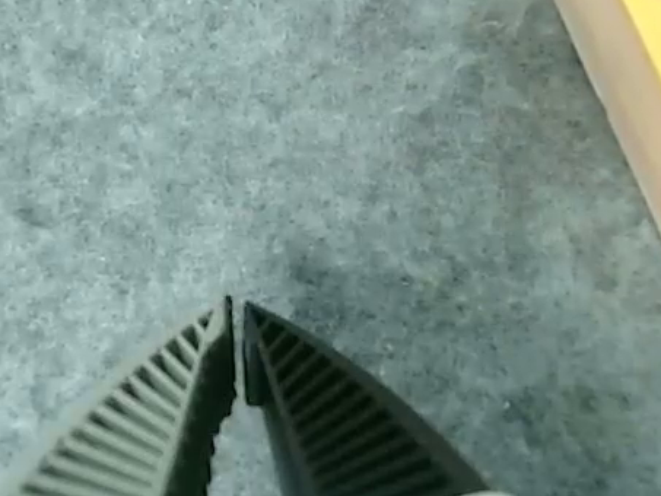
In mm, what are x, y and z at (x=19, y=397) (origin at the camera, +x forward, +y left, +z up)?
(169, 81, -39)

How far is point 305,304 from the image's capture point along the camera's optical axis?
0.566ft

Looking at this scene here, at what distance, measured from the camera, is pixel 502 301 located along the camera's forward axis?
171mm

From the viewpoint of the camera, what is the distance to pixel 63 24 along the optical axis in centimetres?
18.5

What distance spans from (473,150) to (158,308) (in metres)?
0.093

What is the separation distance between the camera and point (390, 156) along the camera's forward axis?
178 millimetres

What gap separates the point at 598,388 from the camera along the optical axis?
167 mm

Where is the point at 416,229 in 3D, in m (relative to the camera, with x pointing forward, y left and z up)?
(0.175, -0.022, 0.005)

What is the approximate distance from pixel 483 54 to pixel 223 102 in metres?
0.072

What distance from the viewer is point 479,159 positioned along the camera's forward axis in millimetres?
177

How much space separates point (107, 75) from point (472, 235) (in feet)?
0.359

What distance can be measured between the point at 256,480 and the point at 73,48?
12.8cm

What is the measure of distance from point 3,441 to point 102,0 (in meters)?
0.125

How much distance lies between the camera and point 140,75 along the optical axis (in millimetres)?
186

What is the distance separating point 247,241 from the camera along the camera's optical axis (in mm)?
175

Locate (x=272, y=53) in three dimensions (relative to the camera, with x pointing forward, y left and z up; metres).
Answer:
(0.185, 0.016, 0.055)

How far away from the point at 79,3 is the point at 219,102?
0.054 metres

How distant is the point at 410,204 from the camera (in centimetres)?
17.6
